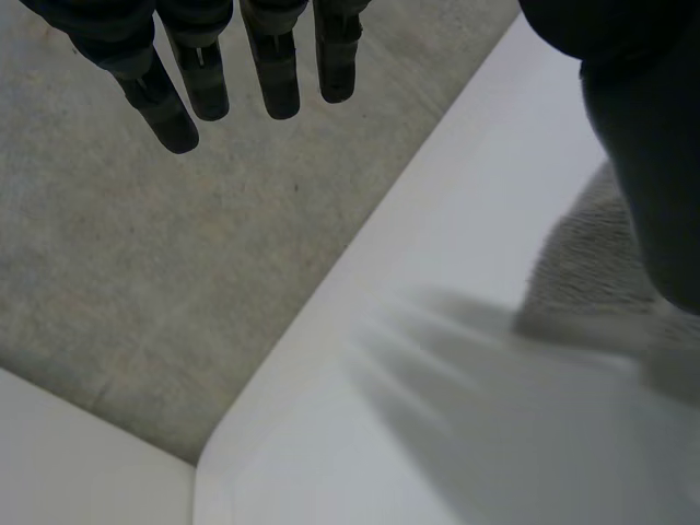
measured depth of pixel (70, 141): 18 in
depth order pixel (269, 363) vs pixel (85, 457) - farther: Pixel (269, 363)
lens-to-pixel (90, 111) distance: 18 in
pixel (536, 156) distance to camera: 12 in
sensor-to-pixel (220, 476) distance: 17 in
